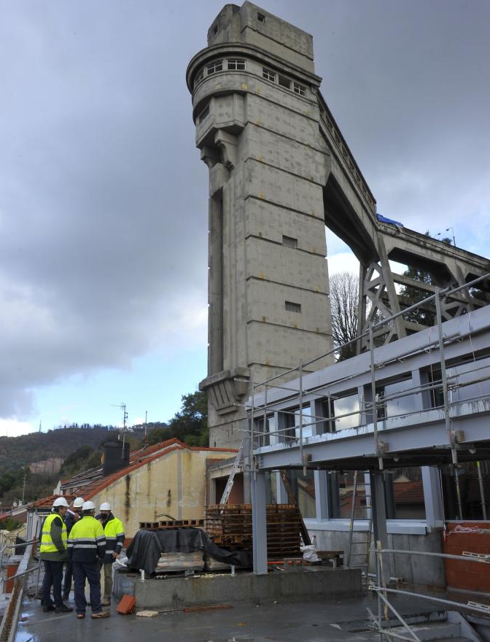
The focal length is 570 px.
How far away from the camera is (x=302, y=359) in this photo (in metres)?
27.6

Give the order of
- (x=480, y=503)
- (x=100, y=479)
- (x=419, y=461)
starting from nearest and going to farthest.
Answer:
(x=419, y=461), (x=480, y=503), (x=100, y=479)

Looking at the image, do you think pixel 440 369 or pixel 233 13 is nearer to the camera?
pixel 440 369

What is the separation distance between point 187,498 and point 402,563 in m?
12.1

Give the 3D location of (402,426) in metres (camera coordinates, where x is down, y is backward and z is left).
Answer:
(1.54, -8.30, -2.30)

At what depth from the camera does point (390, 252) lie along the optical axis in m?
39.0

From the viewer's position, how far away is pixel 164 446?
28.1 meters

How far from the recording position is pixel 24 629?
9.03m

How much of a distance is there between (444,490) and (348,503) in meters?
4.27

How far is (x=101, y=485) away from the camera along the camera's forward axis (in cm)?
2251

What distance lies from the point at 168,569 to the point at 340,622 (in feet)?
11.7

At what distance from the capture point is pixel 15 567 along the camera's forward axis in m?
14.6

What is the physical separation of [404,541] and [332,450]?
584cm

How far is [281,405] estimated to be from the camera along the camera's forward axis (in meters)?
14.8

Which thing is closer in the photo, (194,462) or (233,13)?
(194,462)

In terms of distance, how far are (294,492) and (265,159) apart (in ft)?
54.8

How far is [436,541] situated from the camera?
13.7 meters

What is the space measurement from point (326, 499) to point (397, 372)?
7887 millimetres

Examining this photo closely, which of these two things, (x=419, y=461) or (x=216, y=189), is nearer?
(x=419, y=461)

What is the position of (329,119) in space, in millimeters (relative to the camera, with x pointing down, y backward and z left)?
(-12261, -34461, -5123)

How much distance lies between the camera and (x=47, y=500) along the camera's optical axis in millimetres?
25182

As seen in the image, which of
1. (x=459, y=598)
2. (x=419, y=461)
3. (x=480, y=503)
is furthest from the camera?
(x=480, y=503)

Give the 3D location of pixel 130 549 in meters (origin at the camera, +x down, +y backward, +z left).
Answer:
(4.82, -11.98, 2.41)
